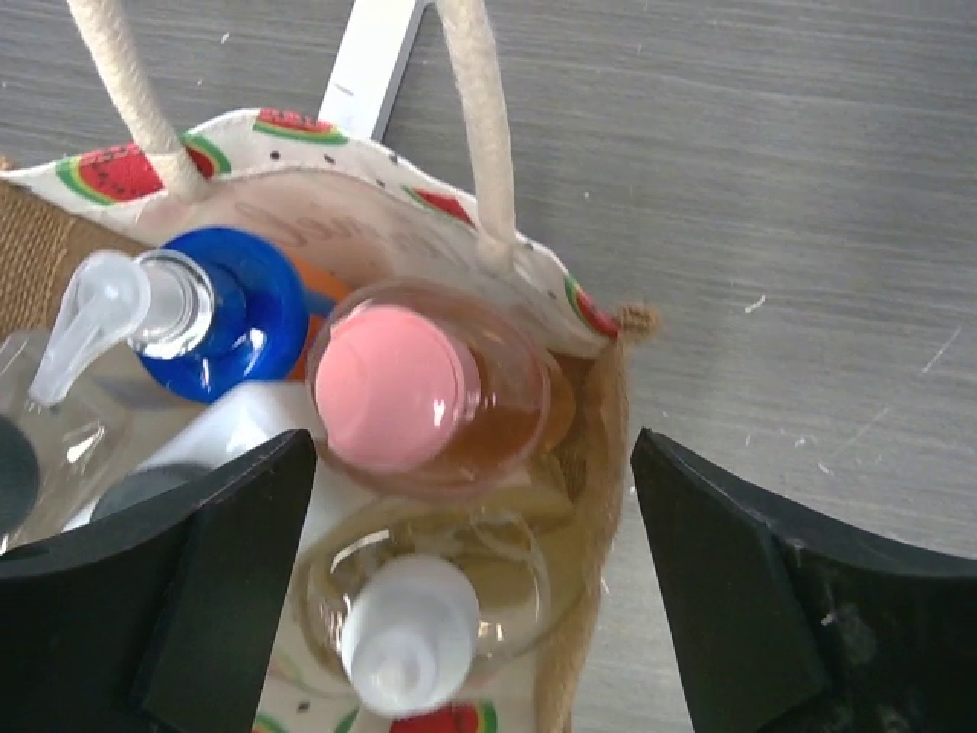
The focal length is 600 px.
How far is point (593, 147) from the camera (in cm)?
30.8
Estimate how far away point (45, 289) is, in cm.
19.1
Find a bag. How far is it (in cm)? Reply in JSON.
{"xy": [272, 174], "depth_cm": 19.3}
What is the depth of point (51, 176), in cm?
17.4
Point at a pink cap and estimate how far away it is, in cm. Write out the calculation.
Pixel: (394, 381)
Edge pixels: (352, 465), (425, 317)
Apparent span = √((425 − 352)² + (465 − 317)²) = 165 px
Real span ≈ 3.1 cm
Distance from the camera = focal length × real span / apparent span = 600 × 3.1 / 165 = 11.3 cm
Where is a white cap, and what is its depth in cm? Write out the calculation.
Pixel: (408, 640)
Edge pixels: (349, 613), (472, 660)
Apparent span = √((472 − 349)² + (660 − 613)²) = 132 px
Real span ≈ 3.1 cm
Distance from the camera = focal length × real span / apparent span = 600 × 3.1 / 132 = 14.1 cm
